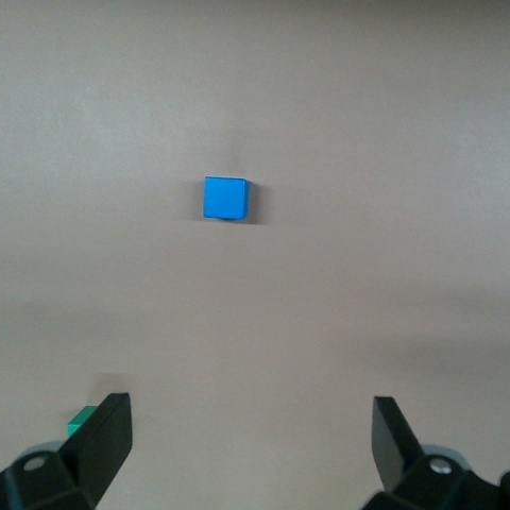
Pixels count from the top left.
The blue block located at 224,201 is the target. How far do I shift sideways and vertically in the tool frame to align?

left by 2.2 inches / up by 3.4 inches

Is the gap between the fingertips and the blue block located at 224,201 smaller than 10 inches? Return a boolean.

false

